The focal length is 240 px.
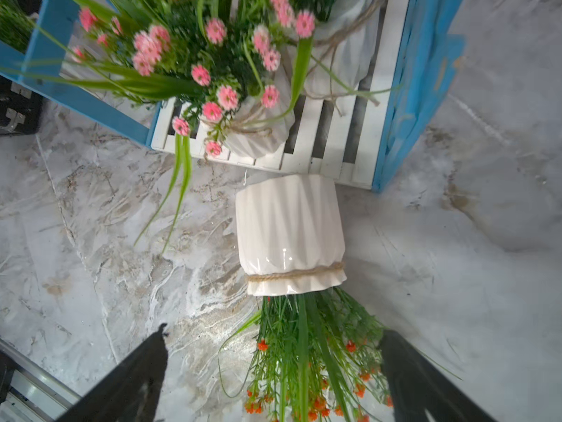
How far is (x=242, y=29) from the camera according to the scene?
0.13m

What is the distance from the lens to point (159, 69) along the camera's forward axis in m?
0.13

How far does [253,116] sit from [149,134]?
0.603ft

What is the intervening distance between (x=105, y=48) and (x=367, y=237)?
0.24 metres

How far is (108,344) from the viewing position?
0.30m

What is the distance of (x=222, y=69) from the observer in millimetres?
133

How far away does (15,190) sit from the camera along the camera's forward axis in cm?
38.9

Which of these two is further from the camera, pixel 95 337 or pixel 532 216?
pixel 95 337

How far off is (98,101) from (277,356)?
0.933 feet

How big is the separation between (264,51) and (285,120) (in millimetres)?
105

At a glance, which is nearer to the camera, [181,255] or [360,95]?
[360,95]

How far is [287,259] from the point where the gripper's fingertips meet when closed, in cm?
7.6

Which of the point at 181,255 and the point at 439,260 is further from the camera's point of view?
the point at 181,255

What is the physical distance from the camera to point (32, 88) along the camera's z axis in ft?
0.61

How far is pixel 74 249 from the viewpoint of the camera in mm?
337

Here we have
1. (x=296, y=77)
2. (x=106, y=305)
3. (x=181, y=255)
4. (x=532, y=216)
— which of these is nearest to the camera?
(x=296, y=77)

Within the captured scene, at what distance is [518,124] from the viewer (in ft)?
0.71

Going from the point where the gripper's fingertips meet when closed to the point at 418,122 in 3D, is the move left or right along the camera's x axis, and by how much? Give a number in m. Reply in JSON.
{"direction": "right", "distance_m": 0.060}

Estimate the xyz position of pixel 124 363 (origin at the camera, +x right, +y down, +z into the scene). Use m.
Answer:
(-0.050, 0.045, 0.074)

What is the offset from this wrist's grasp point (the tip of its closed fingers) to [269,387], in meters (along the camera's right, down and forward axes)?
(-0.007, 0.079, 0.091)

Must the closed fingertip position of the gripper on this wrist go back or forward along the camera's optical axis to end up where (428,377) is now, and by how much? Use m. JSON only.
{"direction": "back", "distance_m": 0.025}

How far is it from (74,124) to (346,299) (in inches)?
18.49

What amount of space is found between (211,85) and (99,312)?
0.33 m

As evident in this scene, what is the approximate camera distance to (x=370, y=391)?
221mm

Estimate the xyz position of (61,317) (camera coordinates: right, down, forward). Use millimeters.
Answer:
(-312, 141, 328)

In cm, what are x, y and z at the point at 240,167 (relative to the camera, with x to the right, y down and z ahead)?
(-4.9, -4.9, 28.5)

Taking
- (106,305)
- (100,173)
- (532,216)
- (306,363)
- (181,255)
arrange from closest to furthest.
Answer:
(306,363) → (532,216) → (181,255) → (106,305) → (100,173)
